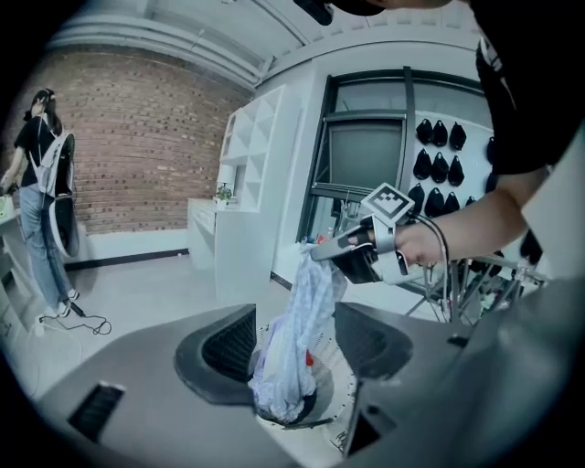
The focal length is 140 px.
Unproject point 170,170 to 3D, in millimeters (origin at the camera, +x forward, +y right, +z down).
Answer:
(1194, -1417, -752)

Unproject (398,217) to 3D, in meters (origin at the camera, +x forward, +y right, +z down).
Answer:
(0.172, 0.153, -0.027)

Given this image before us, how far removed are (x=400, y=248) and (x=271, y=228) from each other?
112.7 cm

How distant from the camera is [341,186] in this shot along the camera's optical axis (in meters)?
1.237

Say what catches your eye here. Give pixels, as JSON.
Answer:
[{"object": "cloth", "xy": [295, 340]}]

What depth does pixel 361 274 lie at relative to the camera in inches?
8.31

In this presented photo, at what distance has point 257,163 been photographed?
1.178m

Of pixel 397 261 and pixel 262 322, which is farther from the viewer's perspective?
pixel 262 322

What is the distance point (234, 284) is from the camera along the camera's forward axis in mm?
1077

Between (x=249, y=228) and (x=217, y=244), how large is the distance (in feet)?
0.921

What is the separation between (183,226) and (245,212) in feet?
3.928

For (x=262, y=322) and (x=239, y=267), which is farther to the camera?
(x=239, y=267)

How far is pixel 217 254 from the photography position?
35.12 inches

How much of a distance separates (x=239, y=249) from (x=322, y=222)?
101.9cm

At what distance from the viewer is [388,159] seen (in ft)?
3.526

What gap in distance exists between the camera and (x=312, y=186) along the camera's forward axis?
4.687 ft

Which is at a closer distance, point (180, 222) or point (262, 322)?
point (262, 322)

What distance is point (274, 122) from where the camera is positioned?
2.969ft
